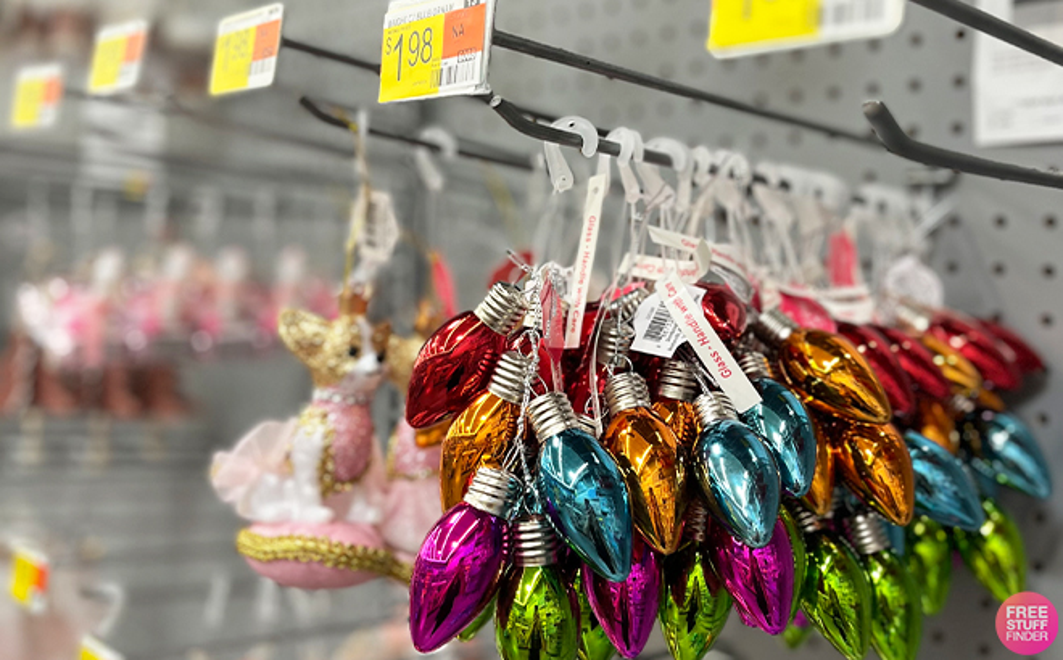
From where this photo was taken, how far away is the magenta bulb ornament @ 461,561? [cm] Its depth is about 53.2 cm.
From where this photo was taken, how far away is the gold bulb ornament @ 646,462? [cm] Its depth is about 54.1 cm.
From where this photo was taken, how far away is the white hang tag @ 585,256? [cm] Its depth is about 58.4 cm.
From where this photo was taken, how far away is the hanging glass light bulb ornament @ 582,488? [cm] Its depth is about 52.4 cm.
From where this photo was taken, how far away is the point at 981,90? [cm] Its depth is about 81.1 cm.
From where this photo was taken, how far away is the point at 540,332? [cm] Its depth is about 57.9 cm.
